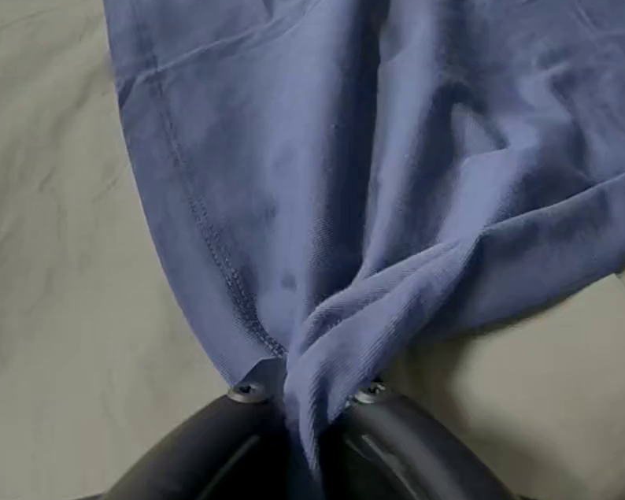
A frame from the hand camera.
Q: From where this photo was taken, how far away is the cloth at x=408, y=70 in inches? Round it. Answer in JSON.
A: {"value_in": 6}
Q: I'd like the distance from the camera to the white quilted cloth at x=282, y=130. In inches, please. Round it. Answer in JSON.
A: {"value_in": null}
Q: Estimate the real-world distance between the point at x=456, y=313 and the point at x=266, y=35. In inches, please. Round it. Answer in JSON.
A: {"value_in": 6}
Q: At what distance from the camera does the point at x=486, y=40 appear in inches? Round it. Answer in JSON.
A: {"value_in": 7}
